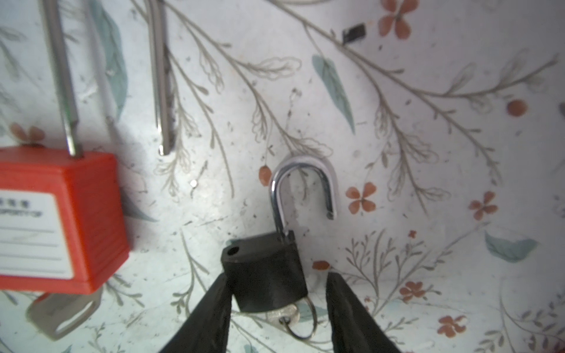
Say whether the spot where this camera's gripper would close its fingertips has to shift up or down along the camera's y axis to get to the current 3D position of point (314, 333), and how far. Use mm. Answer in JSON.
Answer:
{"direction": "down", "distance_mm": 33}

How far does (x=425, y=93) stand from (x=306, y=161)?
0.049 meters

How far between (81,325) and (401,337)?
0.172 metres

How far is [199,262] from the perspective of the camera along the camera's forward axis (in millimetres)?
93

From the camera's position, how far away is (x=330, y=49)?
6.8 cm

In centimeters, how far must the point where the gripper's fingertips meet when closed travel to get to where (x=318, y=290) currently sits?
2.2

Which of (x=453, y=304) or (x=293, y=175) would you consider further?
(x=453, y=304)

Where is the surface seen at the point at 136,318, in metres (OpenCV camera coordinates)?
(-0.075, 0.073, 0.103)

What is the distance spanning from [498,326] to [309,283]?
0.361 ft

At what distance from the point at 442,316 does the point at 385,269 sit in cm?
4.7

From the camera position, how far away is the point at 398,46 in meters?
0.068

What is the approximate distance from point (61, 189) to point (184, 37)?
0.197 feet

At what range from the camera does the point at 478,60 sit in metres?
0.070

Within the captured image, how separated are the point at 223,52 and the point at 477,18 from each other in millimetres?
86

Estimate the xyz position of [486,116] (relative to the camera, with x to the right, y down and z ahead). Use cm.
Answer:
(7.8, -1.9, 7.5)

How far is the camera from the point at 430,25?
0.217ft

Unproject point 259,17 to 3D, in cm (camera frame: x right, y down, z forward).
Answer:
(-0.7, -4.7, 6.5)

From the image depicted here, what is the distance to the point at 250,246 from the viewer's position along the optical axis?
0.083 metres

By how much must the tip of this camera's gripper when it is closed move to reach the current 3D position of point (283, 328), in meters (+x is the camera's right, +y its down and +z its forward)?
(0.003, 0.030, 0.012)

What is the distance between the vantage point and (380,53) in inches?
2.70

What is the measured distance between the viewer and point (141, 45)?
67mm

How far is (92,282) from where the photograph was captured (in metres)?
0.073

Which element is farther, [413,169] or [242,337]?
[242,337]

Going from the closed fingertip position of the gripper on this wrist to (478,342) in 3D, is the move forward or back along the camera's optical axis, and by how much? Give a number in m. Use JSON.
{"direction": "forward", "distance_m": 0.018}
